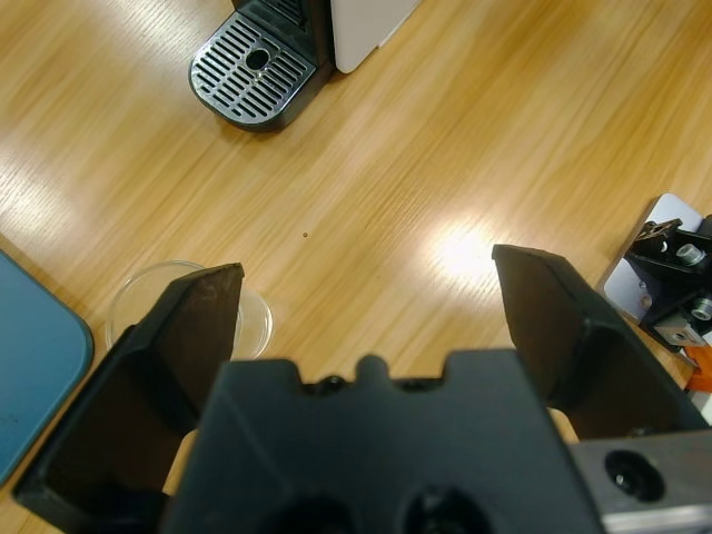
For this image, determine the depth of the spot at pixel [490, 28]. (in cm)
The estimated depth of the spot at pixel [490, 28] from the camera is 29.3 centimeters.
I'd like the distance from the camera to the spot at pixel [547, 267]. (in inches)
Along the camera's viewing axis, the spot at pixel [547, 267] is 3.5 inches out.
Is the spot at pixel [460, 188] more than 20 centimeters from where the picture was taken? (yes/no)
Yes.
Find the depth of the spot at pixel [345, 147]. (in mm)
The camera sees the spot at pixel [345, 147] at a depth of 278 millimeters.
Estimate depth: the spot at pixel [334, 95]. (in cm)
The distance between the lens and the spot at pixel [334, 95] is 28.2 centimeters.
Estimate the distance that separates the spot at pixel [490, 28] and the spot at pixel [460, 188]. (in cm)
The straight-line distance between the spot at pixel [490, 28] and the spot at pixel [460, 188] is 15.3 centimeters.
